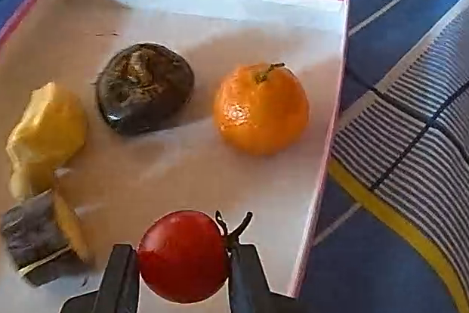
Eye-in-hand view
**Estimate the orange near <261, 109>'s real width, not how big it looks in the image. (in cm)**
about 4.0 cm

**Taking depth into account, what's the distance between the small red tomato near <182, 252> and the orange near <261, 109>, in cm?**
about 8.5 cm

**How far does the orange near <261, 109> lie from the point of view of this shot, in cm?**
about 18.5 cm

